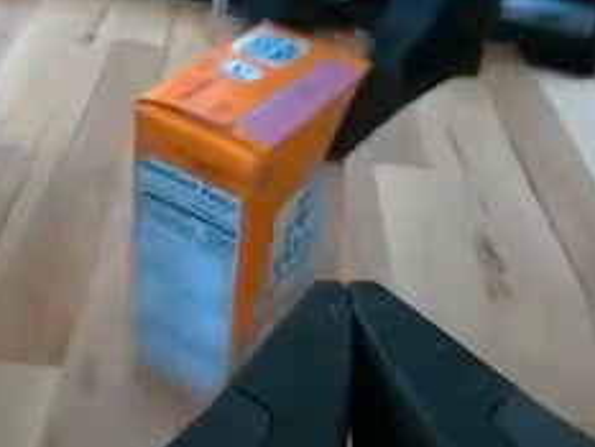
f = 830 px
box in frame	Y
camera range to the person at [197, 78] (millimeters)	No person in this image
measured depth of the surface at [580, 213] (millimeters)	455
